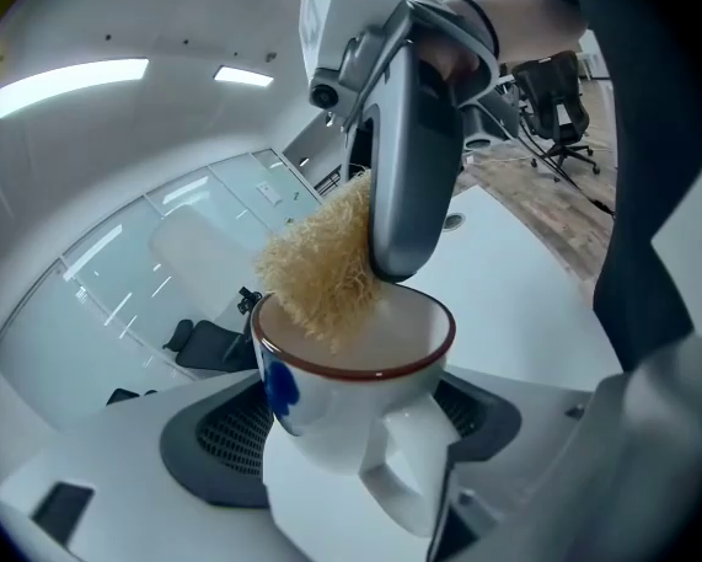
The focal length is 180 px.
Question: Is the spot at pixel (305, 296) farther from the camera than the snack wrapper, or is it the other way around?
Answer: Snack wrapper not visible

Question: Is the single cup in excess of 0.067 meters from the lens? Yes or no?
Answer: No

